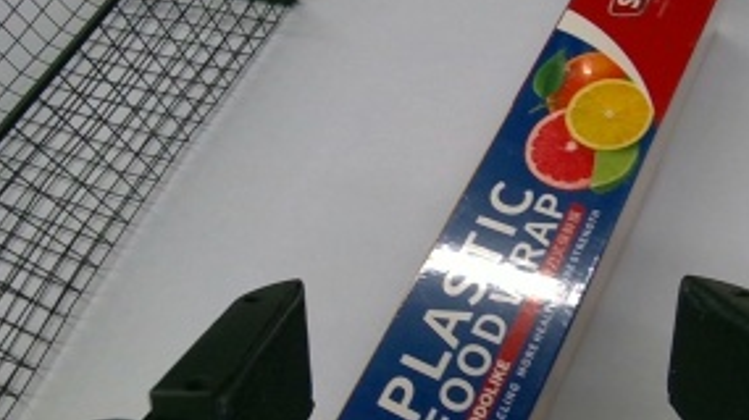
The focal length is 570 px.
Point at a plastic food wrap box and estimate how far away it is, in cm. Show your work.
Pixel: (505, 316)
Edge pixels: (434, 245), (581, 327)
Size in pixels = sqrt((581 - 434)^2 + (327 - 245)^2) = 168 px
Actual size: about 5.2 cm
Depth = focal length * actual size / size in pixels = 570 * 5.2 / 168 = 17.6 cm
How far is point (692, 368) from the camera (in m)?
0.092
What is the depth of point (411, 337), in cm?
17.2
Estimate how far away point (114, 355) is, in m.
0.252
